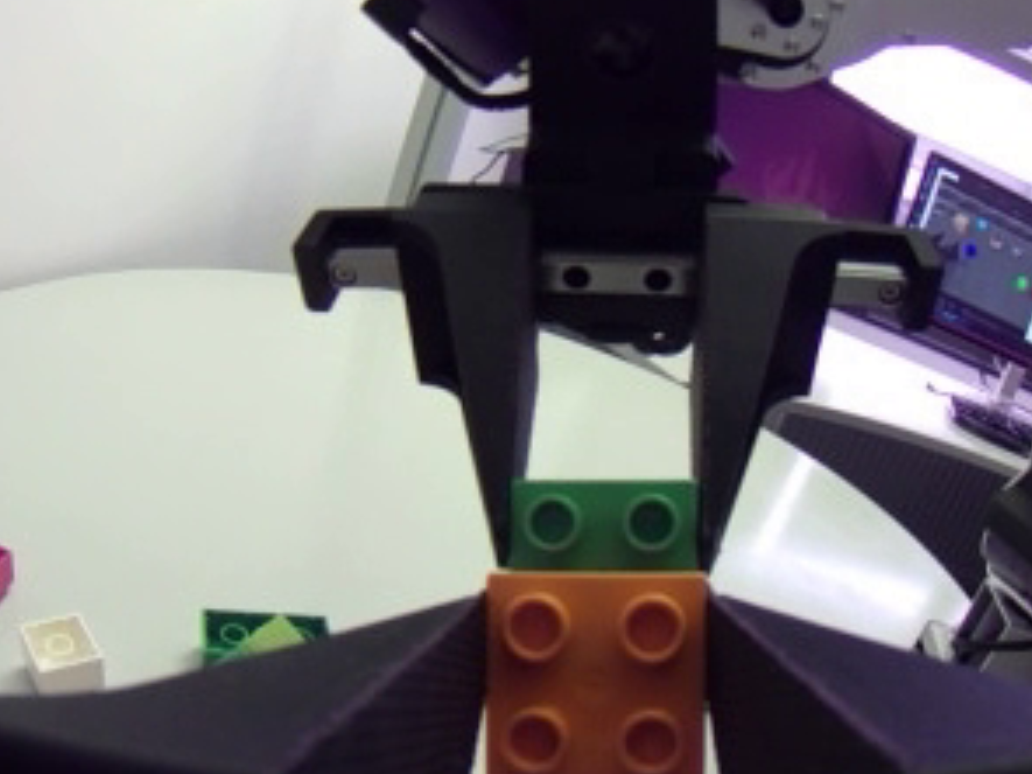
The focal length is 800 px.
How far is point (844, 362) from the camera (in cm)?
166.6
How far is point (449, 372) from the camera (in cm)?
18.7
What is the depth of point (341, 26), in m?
1.022
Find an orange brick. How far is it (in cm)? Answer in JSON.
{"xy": [592, 632], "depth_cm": 10.9}
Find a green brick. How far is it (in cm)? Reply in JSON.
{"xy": [592, 527], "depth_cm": 12.7}
